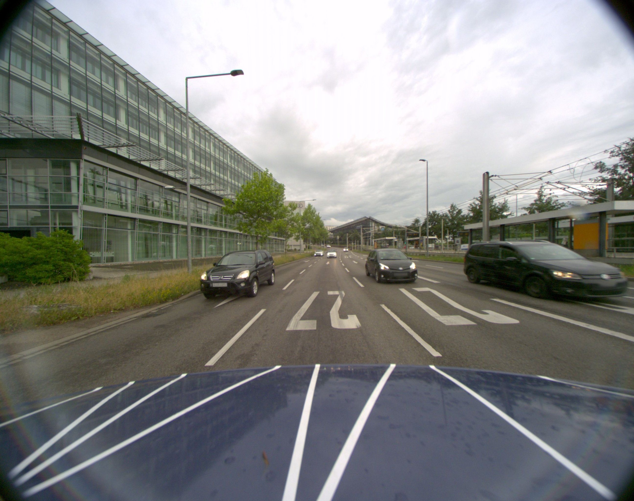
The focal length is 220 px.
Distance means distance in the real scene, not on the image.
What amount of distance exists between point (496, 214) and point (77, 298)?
64.0 m

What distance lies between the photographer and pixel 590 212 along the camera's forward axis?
37.4 ft

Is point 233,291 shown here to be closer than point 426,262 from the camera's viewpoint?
Yes

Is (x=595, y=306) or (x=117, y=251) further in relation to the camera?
(x=117, y=251)

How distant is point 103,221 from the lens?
1923 centimetres

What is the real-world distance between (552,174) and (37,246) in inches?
1250

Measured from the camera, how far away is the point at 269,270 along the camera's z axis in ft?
32.7

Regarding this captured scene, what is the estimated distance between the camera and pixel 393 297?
747 cm

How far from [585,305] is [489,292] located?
2136mm

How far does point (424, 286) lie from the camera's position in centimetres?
934

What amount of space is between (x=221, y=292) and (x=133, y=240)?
18.8 m

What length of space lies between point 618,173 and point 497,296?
39.5m

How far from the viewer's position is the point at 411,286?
9211 millimetres

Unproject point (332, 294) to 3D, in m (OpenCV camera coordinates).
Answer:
(0.55, 1.56, 8.45)

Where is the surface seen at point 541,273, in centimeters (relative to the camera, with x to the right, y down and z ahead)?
(635, 58, 633)

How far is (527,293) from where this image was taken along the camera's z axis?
6464mm

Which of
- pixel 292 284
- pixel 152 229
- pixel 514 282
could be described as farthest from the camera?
pixel 152 229

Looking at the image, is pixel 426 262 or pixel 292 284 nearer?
pixel 292 284

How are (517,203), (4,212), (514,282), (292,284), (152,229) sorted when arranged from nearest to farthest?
(514,282) → (292,284) → (4,212) → (152,229) → (517,203)

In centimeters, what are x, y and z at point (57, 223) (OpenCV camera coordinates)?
(-1861, -212, 1591)

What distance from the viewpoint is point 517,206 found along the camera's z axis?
42.6m

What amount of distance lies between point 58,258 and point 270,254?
38.1 metres

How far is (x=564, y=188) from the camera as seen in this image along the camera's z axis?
16.9 meters
